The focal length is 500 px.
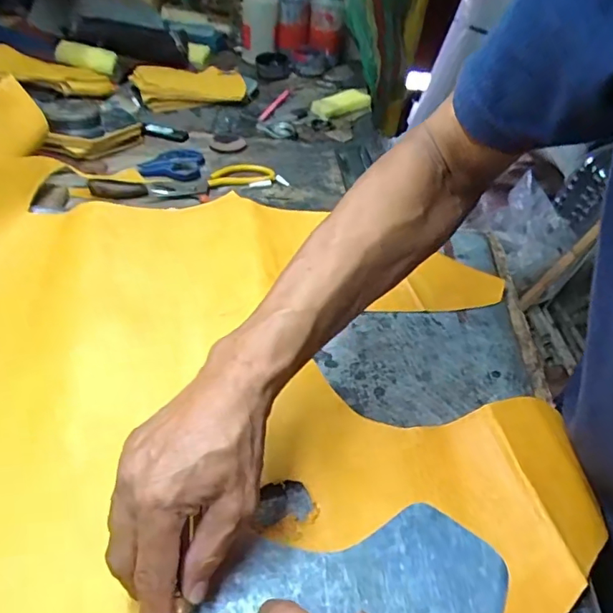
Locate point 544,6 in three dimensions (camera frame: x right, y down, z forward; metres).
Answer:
(0.122, -0.153, 0.255)

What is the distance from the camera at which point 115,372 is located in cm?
44.2

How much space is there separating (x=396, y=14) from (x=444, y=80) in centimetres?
103.9

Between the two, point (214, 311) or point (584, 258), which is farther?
point (584, 258)

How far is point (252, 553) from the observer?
334mm

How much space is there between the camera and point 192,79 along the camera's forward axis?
92.4 cm

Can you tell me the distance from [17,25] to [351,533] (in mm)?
1146

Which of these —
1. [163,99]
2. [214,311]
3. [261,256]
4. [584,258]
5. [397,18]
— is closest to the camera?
[214,311]

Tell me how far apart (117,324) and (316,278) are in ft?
0.780

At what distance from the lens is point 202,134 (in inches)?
31.46

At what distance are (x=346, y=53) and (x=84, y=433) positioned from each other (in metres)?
1.035

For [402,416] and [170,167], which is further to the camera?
[170,167]

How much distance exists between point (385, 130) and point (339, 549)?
1334mm

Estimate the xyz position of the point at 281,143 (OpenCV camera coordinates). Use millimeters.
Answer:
(-42, -270, 826)

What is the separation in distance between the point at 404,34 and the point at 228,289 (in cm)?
102.2

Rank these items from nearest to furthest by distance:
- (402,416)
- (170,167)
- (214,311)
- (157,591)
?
(157,591)
(402,416)
(214,311)
(170,167)

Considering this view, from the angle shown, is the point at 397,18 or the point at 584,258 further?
the point at 584,258

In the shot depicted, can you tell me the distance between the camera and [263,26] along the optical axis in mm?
1053

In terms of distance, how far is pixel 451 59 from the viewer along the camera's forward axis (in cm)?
191.2

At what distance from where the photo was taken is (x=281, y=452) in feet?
1.249

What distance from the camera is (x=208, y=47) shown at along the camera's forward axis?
1071 mm

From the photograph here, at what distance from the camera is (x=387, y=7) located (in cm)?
110.0

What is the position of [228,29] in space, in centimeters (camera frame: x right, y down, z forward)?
(-17.2, -60.8, 109.5)
